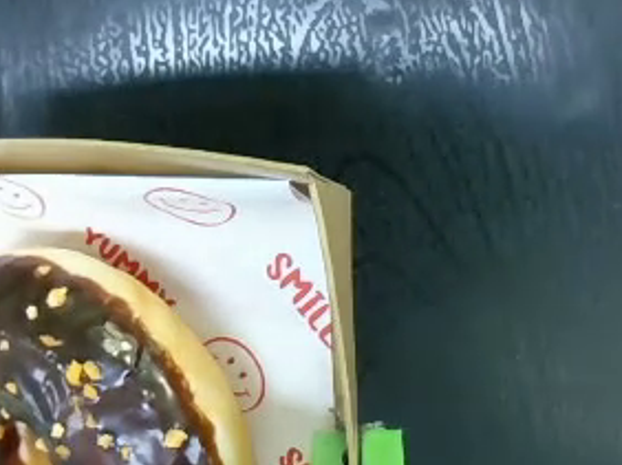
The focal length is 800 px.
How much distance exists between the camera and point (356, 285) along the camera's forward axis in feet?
0.798

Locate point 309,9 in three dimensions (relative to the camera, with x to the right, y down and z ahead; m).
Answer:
(-0.001, -0.063, 0.221)

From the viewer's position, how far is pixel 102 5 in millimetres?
227

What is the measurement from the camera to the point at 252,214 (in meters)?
0.142

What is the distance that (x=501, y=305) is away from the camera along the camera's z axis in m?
0.241

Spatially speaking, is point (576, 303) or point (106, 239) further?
point (576, 303)

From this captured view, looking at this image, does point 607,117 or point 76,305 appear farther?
point 607,117

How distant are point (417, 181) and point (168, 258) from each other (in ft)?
0.342

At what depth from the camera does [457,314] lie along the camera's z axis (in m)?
0.243

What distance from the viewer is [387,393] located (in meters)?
0.253

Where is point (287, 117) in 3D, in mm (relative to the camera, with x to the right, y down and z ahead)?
(-7, -33, 231)

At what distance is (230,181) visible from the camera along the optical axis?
0.143 m

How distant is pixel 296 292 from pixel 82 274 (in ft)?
0.132

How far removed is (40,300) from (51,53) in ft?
0.376

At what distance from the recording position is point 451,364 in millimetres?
248

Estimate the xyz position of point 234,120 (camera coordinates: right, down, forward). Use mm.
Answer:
(-22, -33, 232)

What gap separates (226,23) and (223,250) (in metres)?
0.102

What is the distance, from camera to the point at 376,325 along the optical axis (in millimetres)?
246

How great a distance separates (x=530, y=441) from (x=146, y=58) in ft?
0.569

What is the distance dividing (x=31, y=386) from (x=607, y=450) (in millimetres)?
194
